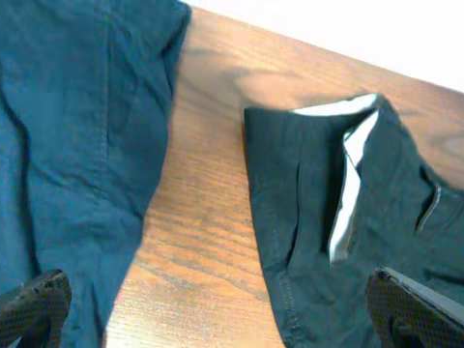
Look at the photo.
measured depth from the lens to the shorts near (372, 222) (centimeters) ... 38
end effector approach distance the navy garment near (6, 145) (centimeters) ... 16
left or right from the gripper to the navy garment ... left
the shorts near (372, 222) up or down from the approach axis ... down
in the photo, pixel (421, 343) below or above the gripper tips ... below
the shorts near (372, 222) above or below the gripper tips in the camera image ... above
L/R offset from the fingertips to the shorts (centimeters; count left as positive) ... -19
